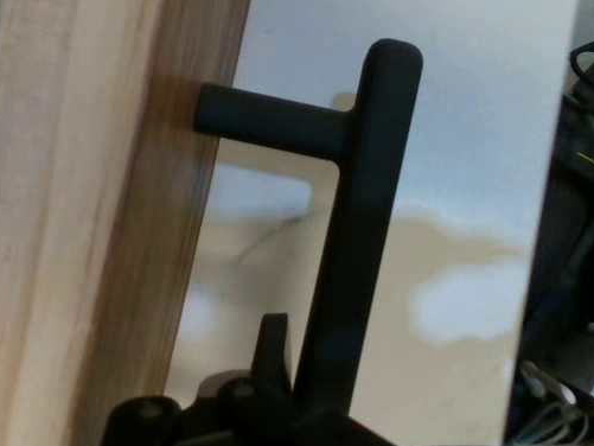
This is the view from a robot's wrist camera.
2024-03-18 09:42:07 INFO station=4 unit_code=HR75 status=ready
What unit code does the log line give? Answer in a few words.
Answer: HR75
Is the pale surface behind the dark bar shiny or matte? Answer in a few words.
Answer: Shiny, with reflections
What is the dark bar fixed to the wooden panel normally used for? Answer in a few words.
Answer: Gripping to pull something open
How far away does the drawer handle located at column 350, row 243 sit from the point where this was shot? Round it.
Answer: 18 centimetres.
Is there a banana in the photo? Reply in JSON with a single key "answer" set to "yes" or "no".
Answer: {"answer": "no"}
